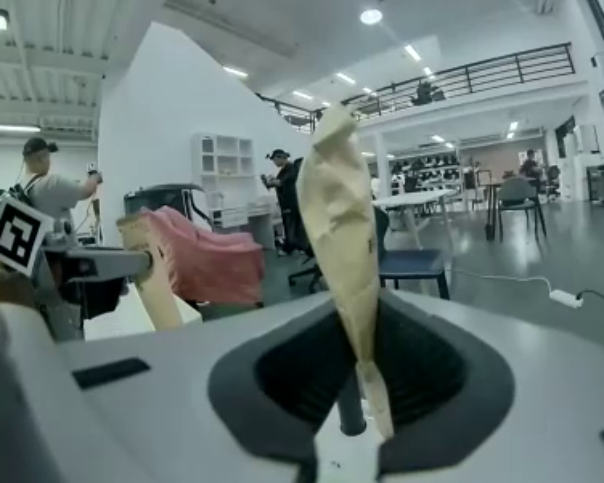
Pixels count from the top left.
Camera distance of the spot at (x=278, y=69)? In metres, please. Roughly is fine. around 7.2 meters
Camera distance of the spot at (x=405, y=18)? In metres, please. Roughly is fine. around 4.0 meters
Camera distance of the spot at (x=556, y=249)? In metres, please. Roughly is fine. around 1.6 meters
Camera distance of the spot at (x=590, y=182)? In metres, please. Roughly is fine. around 2.4 meters
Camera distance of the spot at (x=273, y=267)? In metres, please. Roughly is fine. around 3.1 meters
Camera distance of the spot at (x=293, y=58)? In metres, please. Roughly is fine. around 6.5 meters
